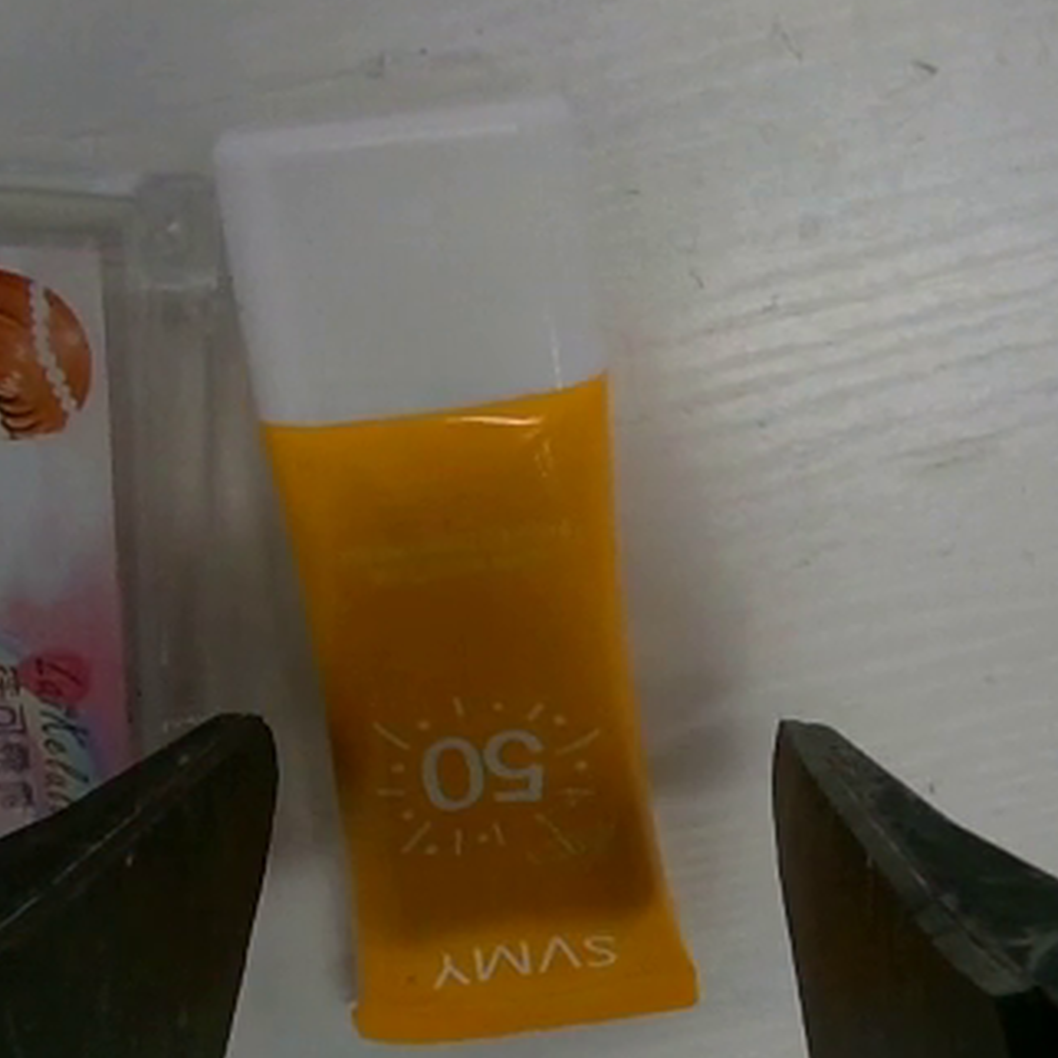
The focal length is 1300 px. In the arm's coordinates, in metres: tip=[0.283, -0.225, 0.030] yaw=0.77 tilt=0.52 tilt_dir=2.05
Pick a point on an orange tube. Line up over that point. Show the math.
Orange tube: pixel (468, 671)
Where the gripper would land: (517, 748)
Gap right in the image ≈ -0.006 m
Gap up in the image ≈ 0.013 m
Image right, in the arm's axes = (cos(yaw), sin(yaw)) = (cos(0.77), sin(0.77)) = (0.718, 0.696)
Image up, in the arm's axes = (-sin(yaw), cos(yaw)) = (-0.696, 0.718)
Move = gap right * image right + gap up * image up = -0.006 * (0.718, 0.696) + 0.013 * (-0.696, 0.718) = (-0.013, 0.005) m
New position = tip + move = (0.283, -0.225) + (-0.013, 0.005) = (0.270, -0.220) m
Distance to move = sqrt((-0.013)^2 + 0.005^2) = 0.014 m
Lined up before the move (within 0.02 m)? 0.014 < 0.02, so yes
